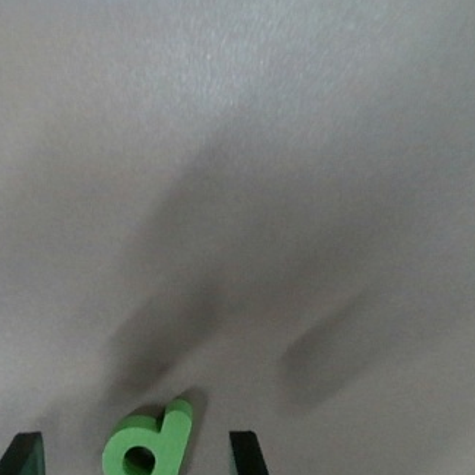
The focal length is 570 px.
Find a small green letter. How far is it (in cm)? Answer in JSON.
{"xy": [142, 459], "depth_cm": 18.5}
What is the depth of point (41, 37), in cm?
16.4
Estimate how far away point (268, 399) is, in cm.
17.7
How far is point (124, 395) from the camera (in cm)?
18.1
